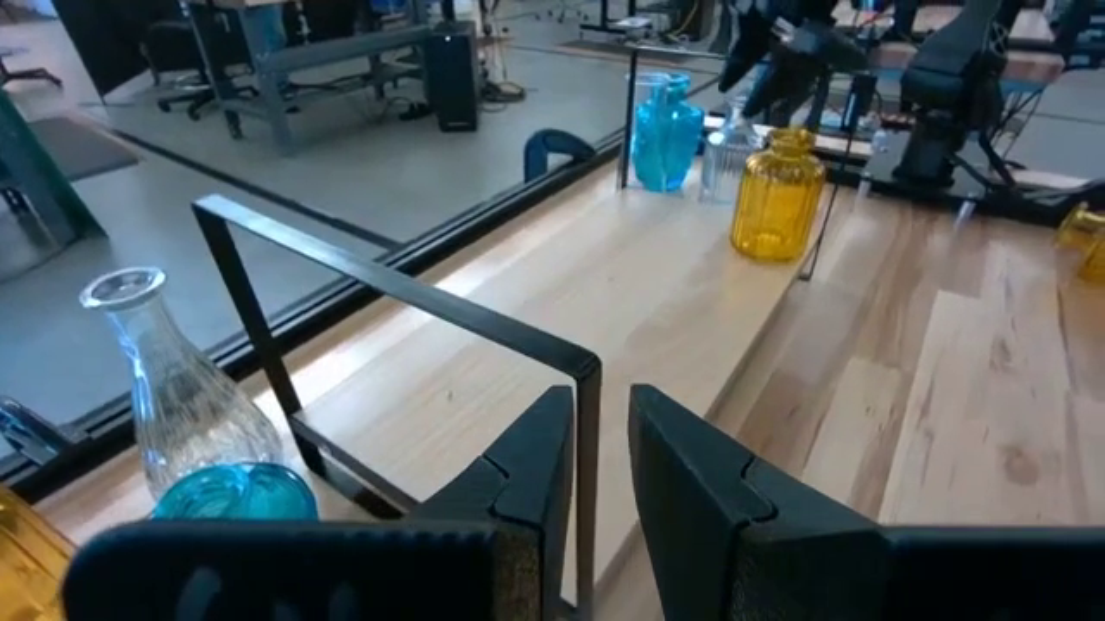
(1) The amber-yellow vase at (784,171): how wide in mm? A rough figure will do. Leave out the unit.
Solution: 61
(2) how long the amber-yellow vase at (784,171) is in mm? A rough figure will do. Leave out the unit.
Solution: 103
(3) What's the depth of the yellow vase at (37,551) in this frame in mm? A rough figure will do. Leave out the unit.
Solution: 235
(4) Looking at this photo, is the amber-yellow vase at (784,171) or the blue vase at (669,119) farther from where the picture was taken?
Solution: blue vase
